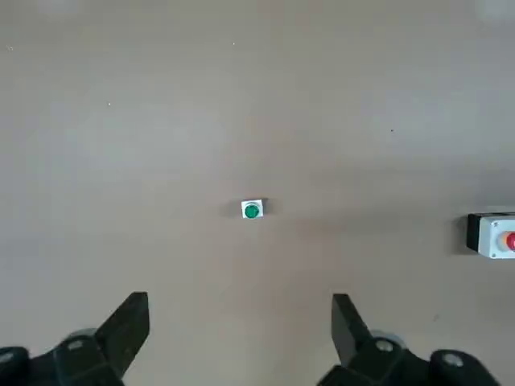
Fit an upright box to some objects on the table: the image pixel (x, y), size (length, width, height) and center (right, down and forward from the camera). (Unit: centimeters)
- white cube green button: [251, 209], [3.6, 2.7, 7.7], [-0.9, 2.6, 56.6] cm

